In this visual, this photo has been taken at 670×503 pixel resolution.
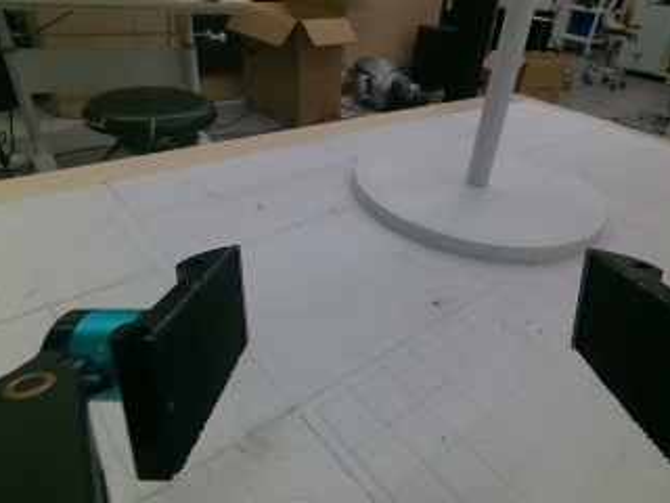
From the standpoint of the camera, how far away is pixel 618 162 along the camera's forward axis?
0.477 metres

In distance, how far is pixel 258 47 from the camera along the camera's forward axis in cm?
238.4

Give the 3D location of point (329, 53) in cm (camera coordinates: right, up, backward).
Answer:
(-2.2, 98.4, -226.2)

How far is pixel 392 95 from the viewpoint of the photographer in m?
2.614

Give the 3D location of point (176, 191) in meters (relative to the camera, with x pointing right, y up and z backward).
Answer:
(-0.120, 0.046, -0.356)

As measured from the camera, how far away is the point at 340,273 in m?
0.281

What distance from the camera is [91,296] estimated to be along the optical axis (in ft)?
0.825

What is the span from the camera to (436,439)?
18.7cm

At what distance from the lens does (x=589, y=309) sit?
0.315 ft

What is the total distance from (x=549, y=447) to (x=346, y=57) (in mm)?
2898

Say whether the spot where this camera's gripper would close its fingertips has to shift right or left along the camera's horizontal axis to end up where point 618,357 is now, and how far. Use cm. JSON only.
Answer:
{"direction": "right", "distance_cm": 3.9}

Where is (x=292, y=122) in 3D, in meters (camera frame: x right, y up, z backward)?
(-0.219, 0.671, -2.390)

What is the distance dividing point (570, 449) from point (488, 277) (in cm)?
12.0

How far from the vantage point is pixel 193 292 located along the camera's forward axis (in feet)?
0.261

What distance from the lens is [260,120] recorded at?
2.451 metres

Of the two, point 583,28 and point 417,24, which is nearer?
point 417,24

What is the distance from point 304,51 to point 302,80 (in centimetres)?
13.7

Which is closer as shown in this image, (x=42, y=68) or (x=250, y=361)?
(x=250, y=361)

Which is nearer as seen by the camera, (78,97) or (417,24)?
(78,97)

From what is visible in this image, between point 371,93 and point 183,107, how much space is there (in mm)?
1625

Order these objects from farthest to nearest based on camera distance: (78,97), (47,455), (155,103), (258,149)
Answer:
(78,97) > (155,103) > (258,149) > (47,455)

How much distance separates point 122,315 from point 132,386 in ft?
0.052

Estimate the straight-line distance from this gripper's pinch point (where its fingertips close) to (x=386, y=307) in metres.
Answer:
0.146

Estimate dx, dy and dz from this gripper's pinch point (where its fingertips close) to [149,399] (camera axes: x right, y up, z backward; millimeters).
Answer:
(-44, -14, 45)

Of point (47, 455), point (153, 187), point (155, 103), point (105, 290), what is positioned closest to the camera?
point (47, 455)

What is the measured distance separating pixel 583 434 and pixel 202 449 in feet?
0.526

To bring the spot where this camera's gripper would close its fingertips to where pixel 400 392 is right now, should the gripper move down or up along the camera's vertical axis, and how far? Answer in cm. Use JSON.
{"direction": "down", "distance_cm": 5.7}
